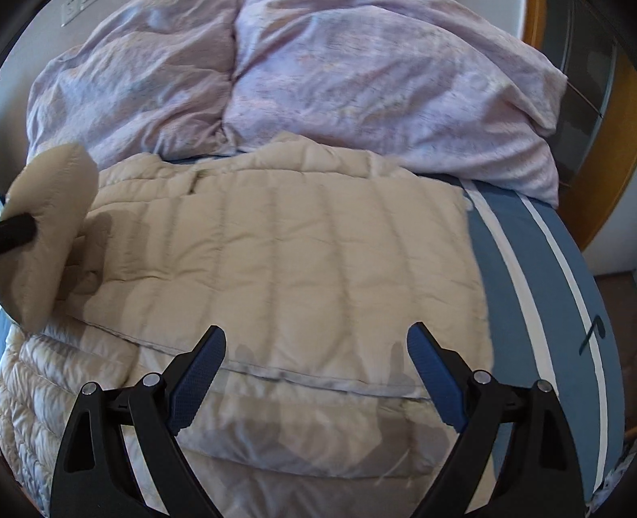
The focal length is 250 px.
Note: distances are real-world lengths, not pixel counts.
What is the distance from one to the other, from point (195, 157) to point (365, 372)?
36.7 centimetres

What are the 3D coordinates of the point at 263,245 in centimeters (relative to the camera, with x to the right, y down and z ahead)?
(-4.0, -1.0, 17.8)

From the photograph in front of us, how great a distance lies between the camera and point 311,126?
28.3 centimetres

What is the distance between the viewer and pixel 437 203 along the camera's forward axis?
0.193 metres

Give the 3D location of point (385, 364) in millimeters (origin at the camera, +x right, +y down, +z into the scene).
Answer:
(36, 57, 123)

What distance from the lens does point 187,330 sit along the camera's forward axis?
0.145m

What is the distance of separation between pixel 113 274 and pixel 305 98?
0.948 feet

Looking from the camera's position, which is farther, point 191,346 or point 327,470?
point 191,346

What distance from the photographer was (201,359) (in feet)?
0.271

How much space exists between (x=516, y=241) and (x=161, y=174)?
458mm

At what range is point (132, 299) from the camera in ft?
0.508

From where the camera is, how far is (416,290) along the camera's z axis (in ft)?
0.478

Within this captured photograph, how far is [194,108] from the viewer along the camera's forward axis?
28.6 centimetres

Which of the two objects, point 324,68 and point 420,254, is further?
point 324,68

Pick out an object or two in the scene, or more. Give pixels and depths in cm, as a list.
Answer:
- jacket (297, 259): 16.9 cm
- rumpled pale lilac duvet (338, 77): 23.6 cm

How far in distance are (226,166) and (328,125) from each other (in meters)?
0.135

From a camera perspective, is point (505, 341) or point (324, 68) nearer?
point (505, 341)

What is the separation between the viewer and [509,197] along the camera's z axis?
0.300 meters
